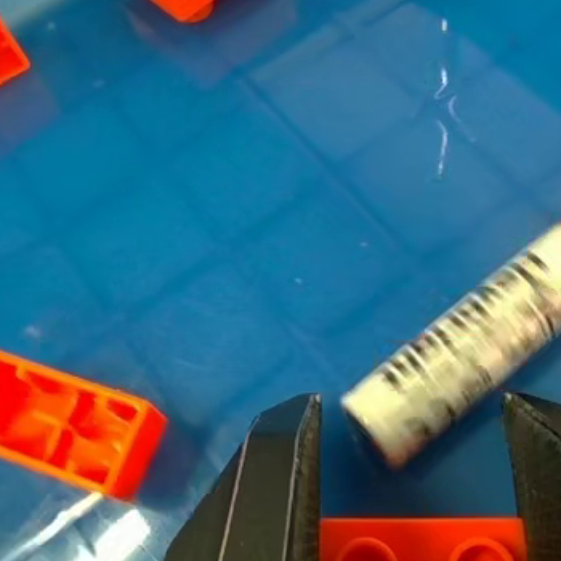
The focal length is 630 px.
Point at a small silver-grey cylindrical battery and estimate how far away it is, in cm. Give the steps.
Pixel: (481, 340)
Edges: (455, 304), (512, 374)
Apparent size = √((512 - 455)² + (374 - 304)²) = 90 px
Actual size ≈ 1.5 cm
Depth = focal length · actual size / apparent size = 630 · 1.5 / 90 = 10.5 cm
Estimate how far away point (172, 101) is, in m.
0.15
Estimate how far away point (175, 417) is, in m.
0.12
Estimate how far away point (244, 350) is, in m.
0.12
